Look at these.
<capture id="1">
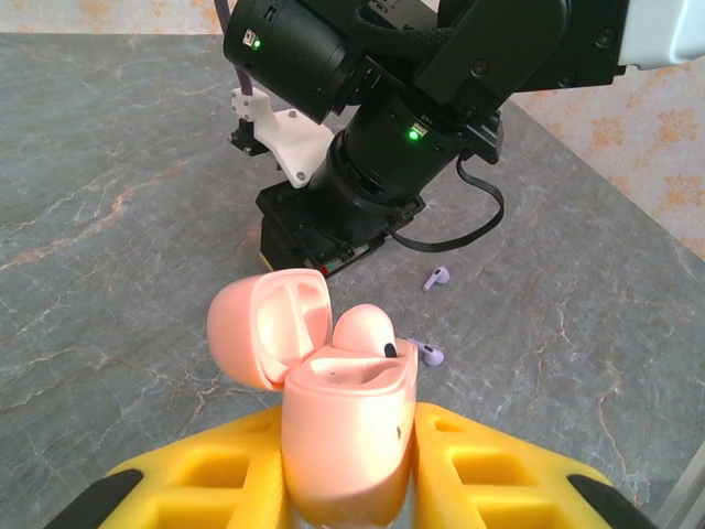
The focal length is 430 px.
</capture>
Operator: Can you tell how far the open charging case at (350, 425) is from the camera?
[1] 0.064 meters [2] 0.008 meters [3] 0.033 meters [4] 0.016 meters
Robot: 1
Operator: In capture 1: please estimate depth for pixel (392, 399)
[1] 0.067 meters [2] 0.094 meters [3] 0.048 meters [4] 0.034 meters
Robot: 1
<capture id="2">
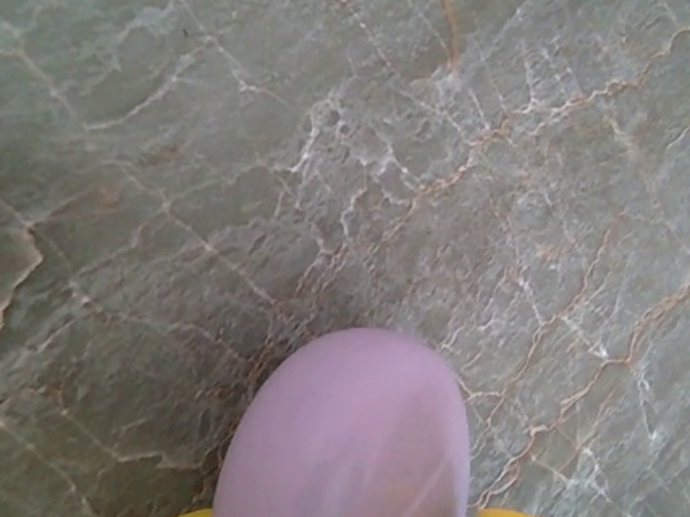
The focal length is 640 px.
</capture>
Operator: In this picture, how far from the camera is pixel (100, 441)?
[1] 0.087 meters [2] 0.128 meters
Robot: 1
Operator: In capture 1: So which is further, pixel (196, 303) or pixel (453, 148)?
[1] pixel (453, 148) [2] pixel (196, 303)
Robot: 2
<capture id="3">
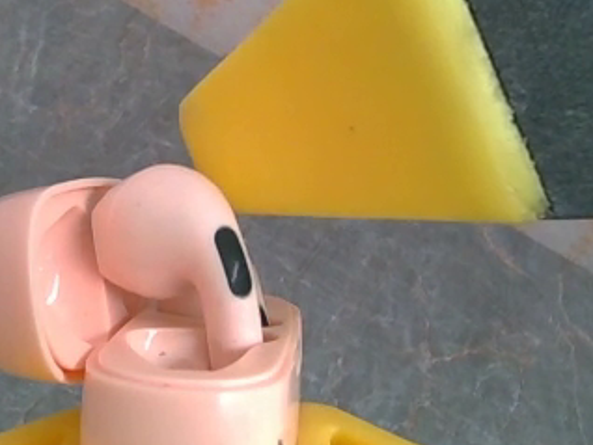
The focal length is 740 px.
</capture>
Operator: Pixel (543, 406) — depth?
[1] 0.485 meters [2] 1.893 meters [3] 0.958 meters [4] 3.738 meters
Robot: 1
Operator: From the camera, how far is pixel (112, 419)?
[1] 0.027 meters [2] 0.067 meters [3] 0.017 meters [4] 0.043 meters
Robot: 2
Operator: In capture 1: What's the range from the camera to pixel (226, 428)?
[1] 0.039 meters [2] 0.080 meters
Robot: 2
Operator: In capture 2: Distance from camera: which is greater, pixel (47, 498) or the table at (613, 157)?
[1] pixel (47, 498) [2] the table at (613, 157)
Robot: 2
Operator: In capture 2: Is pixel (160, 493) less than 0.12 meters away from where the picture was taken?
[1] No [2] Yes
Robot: 2
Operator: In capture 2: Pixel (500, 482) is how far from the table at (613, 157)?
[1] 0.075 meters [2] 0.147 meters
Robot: 1
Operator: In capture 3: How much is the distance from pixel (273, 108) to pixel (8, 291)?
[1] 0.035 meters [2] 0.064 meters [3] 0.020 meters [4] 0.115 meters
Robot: 1
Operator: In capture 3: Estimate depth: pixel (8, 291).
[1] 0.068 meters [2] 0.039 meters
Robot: 1
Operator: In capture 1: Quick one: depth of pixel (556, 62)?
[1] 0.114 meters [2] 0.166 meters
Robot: 2
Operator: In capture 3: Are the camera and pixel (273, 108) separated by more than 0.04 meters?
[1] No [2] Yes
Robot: 2
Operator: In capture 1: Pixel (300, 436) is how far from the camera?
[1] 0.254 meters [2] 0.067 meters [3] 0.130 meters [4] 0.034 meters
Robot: 2
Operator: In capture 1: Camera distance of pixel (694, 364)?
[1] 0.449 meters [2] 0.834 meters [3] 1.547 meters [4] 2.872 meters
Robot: 1
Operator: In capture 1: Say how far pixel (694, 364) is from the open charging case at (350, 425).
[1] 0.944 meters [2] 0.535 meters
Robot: 2
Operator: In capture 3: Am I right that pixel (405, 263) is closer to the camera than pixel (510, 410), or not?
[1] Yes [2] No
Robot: 2
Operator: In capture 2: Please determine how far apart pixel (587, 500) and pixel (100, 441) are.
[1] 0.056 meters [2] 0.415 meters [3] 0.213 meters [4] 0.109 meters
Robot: 4
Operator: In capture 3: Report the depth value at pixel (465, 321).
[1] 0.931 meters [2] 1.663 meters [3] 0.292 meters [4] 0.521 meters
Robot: 4
